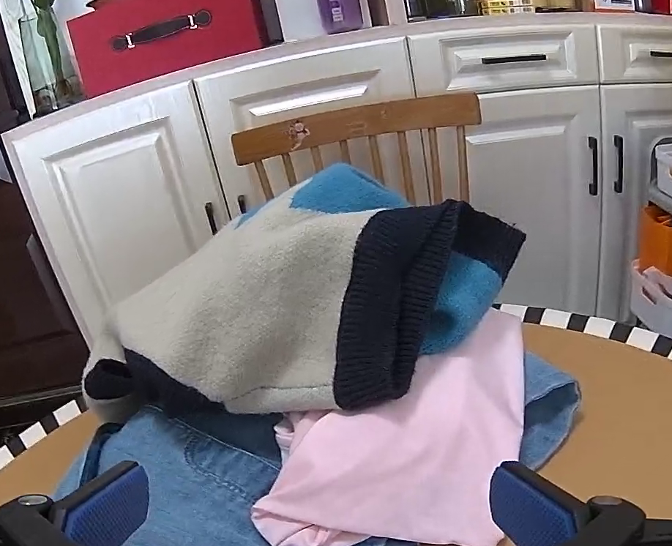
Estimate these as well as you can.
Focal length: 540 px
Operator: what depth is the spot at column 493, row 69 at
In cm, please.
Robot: The distance between the lens and the spot at column 493, row 69 is 108 cm.
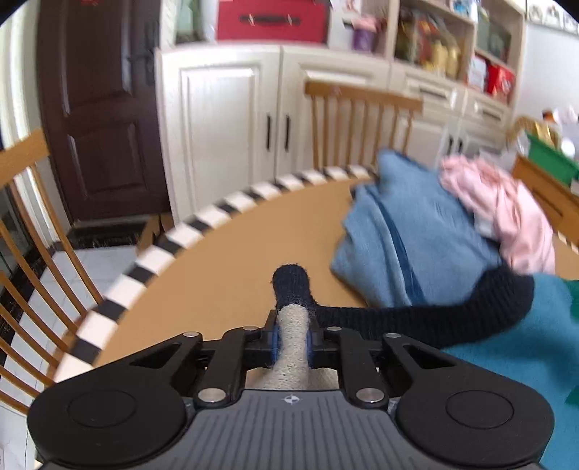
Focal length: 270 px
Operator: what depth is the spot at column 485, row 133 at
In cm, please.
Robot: The distance between the lens and the spot at column 485, row 133 is 107 cm.
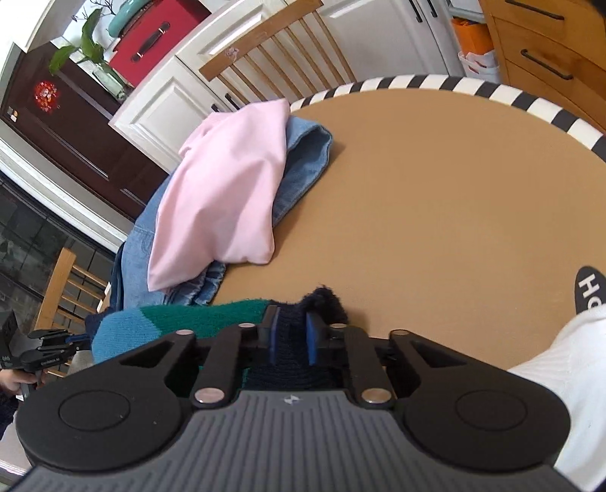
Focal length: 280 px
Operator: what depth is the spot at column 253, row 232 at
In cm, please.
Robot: The distance between the lens and the spot at column 253, row 232 is 24 cm.
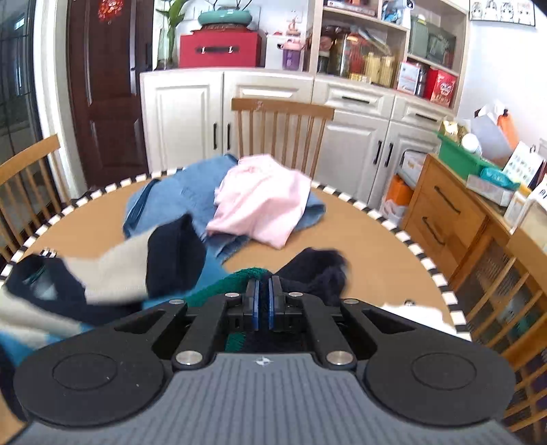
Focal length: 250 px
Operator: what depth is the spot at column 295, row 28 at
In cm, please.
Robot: The distance between the lens and the spot at column 295, row 28 is 112 cm.
